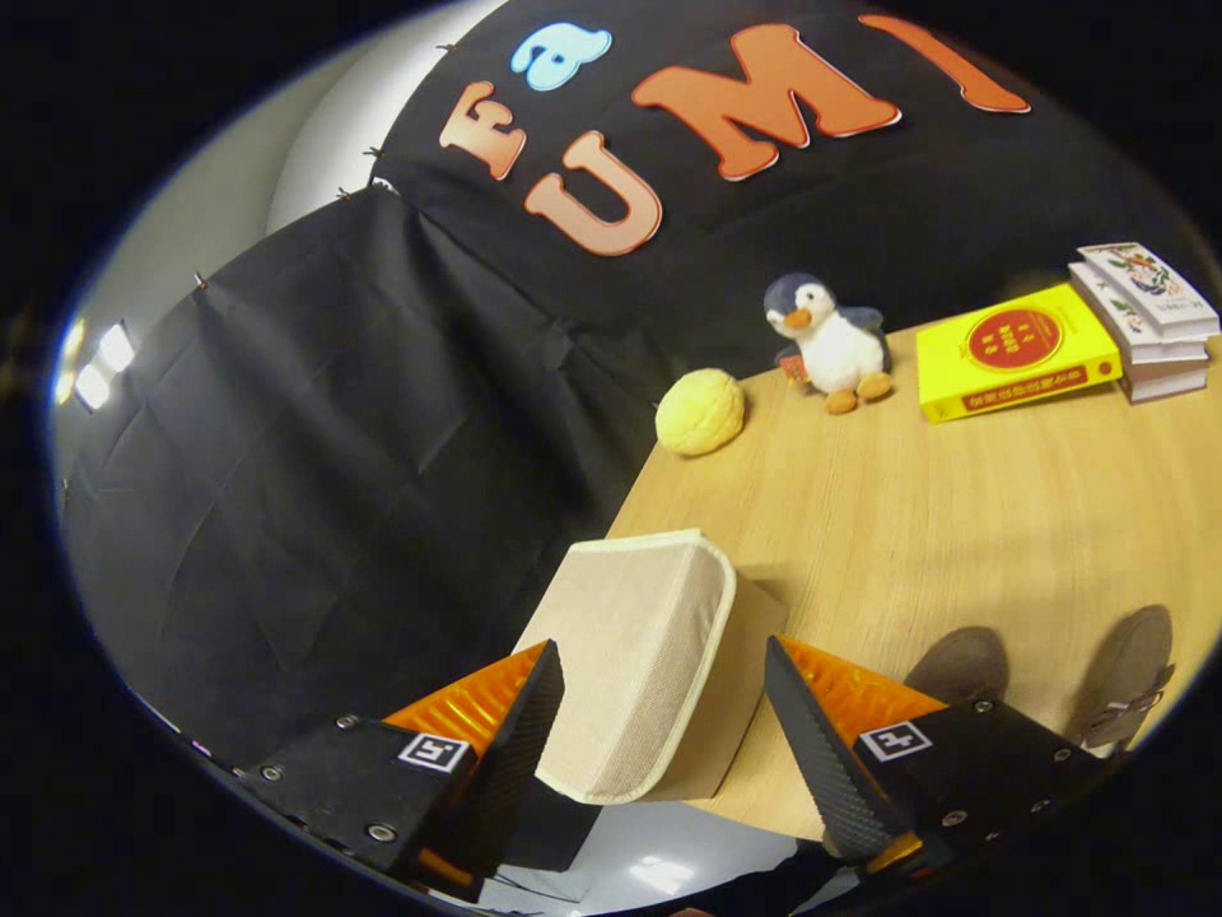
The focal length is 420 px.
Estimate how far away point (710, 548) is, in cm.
31.8
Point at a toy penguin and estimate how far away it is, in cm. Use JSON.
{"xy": [838, 335], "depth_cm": 51.0}
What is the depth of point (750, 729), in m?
0.315
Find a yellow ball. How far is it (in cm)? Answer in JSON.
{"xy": [696, 418], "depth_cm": 67.0}
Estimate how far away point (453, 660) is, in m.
0.802
